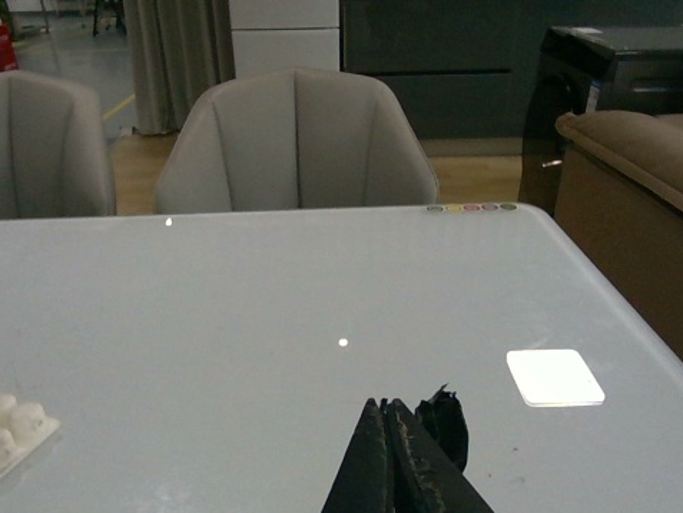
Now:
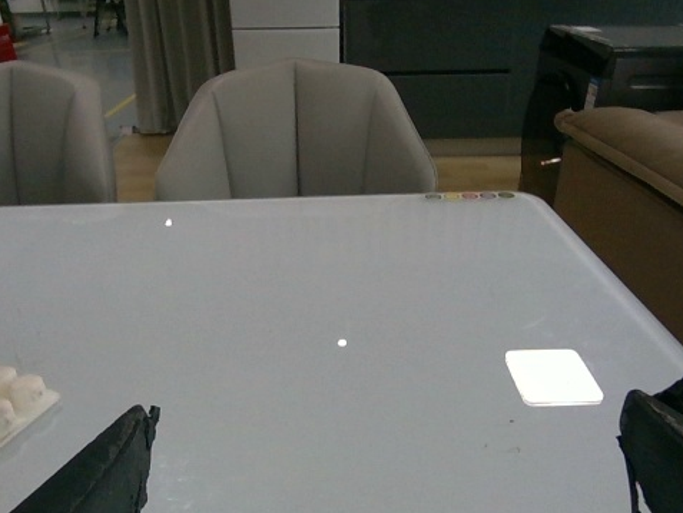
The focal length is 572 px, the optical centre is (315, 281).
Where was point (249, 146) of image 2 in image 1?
[250, 157]
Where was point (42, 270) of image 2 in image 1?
[41, 287]
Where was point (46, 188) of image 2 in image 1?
[45, 199]
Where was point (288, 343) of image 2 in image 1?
[289, 365]
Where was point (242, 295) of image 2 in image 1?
[243, 315]
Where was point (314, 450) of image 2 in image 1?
[316, 481]
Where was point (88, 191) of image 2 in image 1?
[87, 202]
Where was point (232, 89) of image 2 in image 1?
[232, 99]
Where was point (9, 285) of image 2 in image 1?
[8, 304]
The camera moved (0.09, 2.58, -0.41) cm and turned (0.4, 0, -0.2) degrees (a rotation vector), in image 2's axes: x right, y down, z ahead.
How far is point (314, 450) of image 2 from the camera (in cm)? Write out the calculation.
Match in image 1: (316, 481)
Lens distortion: small
Without the rotation = (316, 481) rotated by (-0.4, 0, 0.2) degrees = (315, 485)
Shift in y = 485 - 450 = 35 px
Pixels from centre = 485 - 281 = 204 px
Depth = (focal length × move down - pixels from centre × move ahead) / shift = (572 × 2.58 - 204 × (-0.41)) / 35 = (1475.76 - (-83.64)) / 35 = 1559.4 / 35 = 44.6 cm
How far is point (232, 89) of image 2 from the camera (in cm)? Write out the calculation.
Match in image 1: (232, 99)
Lens distortion: small
Without the rotation = (232, 99) rotated by (-0.4, 0, 0.2) degrees = (233, 103)
Shift in y = 103 - 89 = 14 px
Pixels from centre = 103 - 281 = -178 px
Depth = (focal length × move down - pixels from centre × move ahead) / shift = (572 × 2.58 - (-178) × (-0.41)) / 14 = (1475.76 - 72.98) / 14 = 1402.78 / 14 = 100.2 cm
